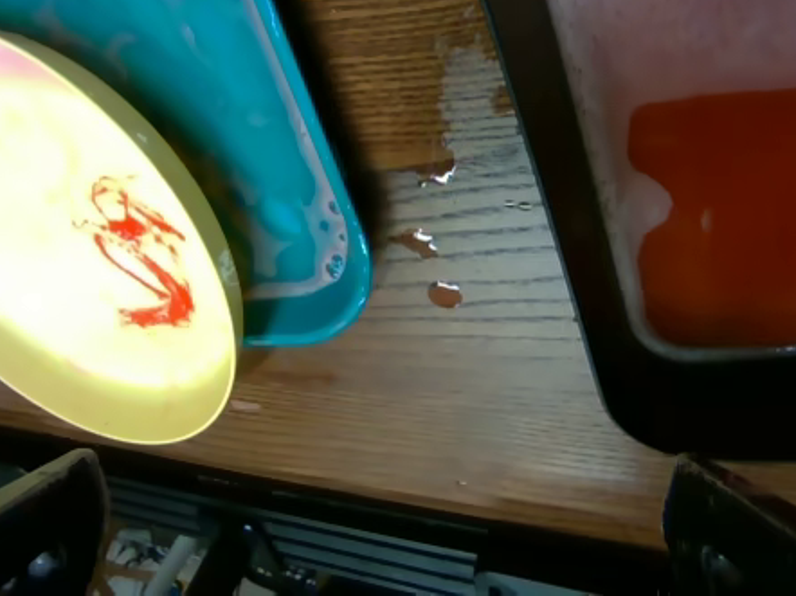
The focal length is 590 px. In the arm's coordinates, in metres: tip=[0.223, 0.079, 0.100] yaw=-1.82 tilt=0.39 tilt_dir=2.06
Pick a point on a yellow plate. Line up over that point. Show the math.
Yellow plate: at (33, 202)
Spot straight below the gripper: (491, 163)
Offset right in the image ≈ -0.179 m
Offset up in the image ≈ -0.040 m
Image right, in the arm's axes = (cos(yaw), sin(yaw)) = (cos(-1.82), sin(-1.82)) = (-0.247, -0.969)
Image up, in the arm's axes = (-sin(yaw), cos(yaw)) = (0.969, -0.247)
Move = offset right × image right + offset up × image up = -0.179 × (-0.247, -0.969) + (-0.040) × (0.969, -0.247) = (0.005, 0.183) m
New position = tip + move = (0.223, 0.079) + (0.005, 0.183) = (0.228, 0.262) m
Length of the move = √(0.005² + 0.183²) = 0.183 m
Lined up before the move (within 0.02 m)? 0.183 ≥ 0.02, so no
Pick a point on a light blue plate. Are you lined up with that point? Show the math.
Light blue plate: at (157, 13)
Spot straight below the gripper: (491, 163)
Offset right in the image ≈ -0.106 m
Offset up in the image ≈ 0.035 m
Image right, in the arm's axes = (cos(yaw), sin(yaw)) = (cos(-1.82), sin(-1.82)) = (-0.247, -0.969)
Image up, in the arm's axes = (-sin(yaw), cos(yaw)) = (0.969, -0.247)
Move = offset right × image right + offset up × image up = -0.106 × (-0.247, -0.969) + 0.035 × (0.969, -0.247) = (0.060, 0.094) m
New position = tip + move = (0.223, 0.079) + (0.060, 0.094) = (0.283, 0.173) m
Length of the move = √(0.060² + 0.094²) = 0.112 m
Lined up (within 0.02 m)? 0.112 ≥ 0.02, so no
